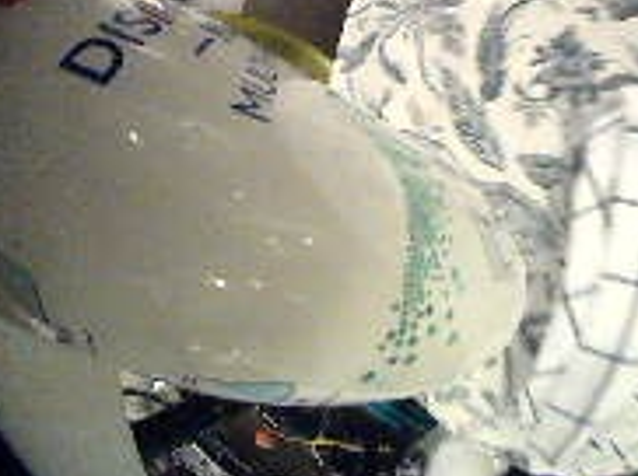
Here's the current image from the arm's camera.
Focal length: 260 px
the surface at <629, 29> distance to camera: 70 millimeters
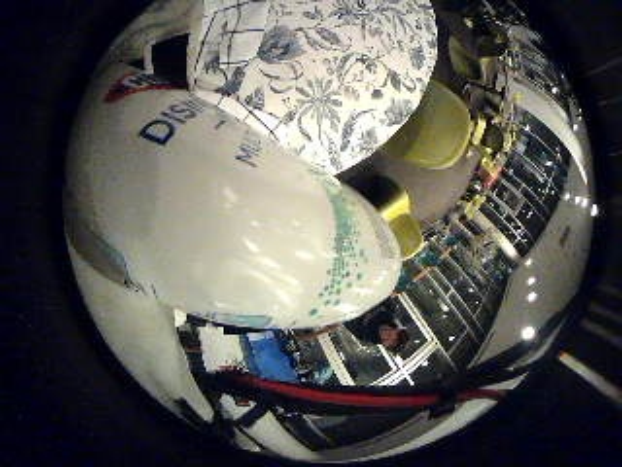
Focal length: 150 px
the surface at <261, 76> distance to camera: 202 millimeters
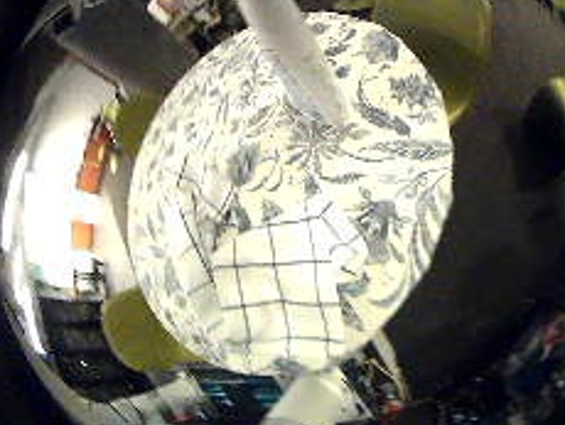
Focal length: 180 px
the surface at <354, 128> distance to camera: 238 millimeters
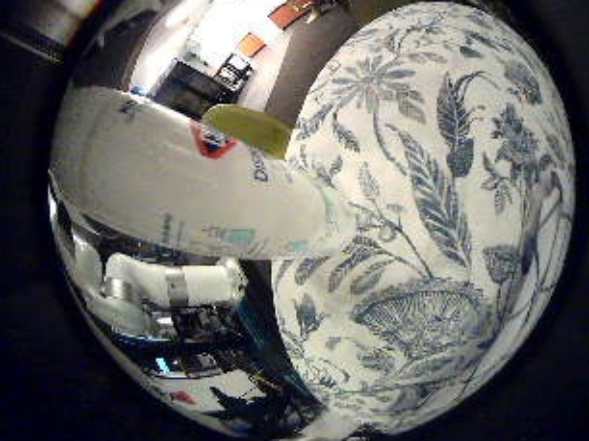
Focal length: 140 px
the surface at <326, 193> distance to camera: 87 millimeters
